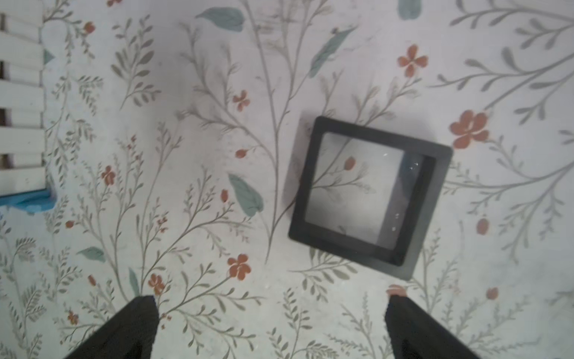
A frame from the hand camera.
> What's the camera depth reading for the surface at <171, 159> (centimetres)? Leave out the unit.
18.3
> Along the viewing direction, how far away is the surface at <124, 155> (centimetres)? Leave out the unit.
19.1
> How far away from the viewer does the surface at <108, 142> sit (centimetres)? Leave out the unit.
19.2
